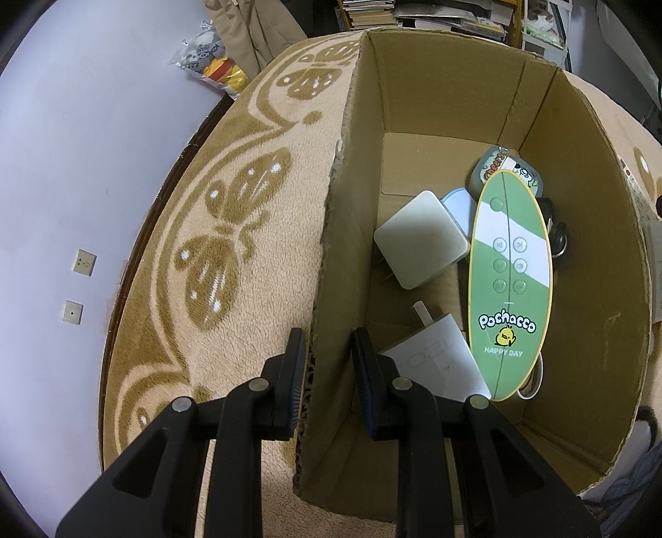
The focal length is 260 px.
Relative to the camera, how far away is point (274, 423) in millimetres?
65

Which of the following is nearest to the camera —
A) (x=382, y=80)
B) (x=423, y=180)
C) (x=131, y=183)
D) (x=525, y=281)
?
(x=525, y=281)

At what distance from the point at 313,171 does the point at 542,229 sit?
195 millimetres

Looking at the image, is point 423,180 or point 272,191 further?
point 272,191

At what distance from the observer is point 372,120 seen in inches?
5.40

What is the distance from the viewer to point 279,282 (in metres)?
0.204

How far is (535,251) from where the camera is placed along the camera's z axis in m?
0.108

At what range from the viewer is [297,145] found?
24.6cm

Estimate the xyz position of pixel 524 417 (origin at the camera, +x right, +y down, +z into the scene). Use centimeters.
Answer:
(14.2, 10.7, 12.0)

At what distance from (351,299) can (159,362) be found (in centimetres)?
24.2

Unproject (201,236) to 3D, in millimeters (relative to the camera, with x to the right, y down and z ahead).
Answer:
(-137, -37, 252)

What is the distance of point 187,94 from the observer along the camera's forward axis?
0.774 metres

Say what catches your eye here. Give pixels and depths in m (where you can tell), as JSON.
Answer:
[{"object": "white square block", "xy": [420, 244], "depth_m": 0.144}, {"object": "key ring", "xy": [554, 231]}, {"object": "beige butterfly-pattern blanket", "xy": [231, 215], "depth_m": 0.246}, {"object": "flat white charger", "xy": [438, 355], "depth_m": 0.128}, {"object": "cardboard box", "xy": [455, 95], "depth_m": 0.142}, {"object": "bagged plush toy", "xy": [211, 58]}]

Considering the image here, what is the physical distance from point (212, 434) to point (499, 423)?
0.289 ft

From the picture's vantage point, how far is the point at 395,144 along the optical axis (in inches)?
7.87

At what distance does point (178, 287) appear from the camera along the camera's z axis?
244 mm

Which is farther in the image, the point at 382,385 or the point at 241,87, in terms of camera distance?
the point at 241,87

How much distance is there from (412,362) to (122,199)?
3.567ft
